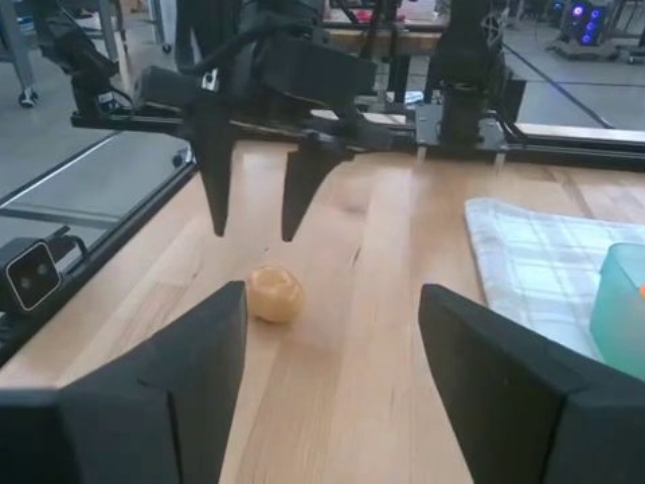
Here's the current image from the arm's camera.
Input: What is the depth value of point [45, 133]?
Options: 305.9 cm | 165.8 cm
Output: 305.9 cm
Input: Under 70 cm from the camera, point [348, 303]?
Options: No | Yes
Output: Yes
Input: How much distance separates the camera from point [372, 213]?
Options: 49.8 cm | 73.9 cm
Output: 49.8 cm
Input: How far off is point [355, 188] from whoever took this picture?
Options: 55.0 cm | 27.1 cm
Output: 55.0 cm
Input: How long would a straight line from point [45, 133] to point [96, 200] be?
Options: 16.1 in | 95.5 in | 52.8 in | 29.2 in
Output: 52.8 in
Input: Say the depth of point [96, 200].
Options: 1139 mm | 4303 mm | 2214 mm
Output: 2214 mm
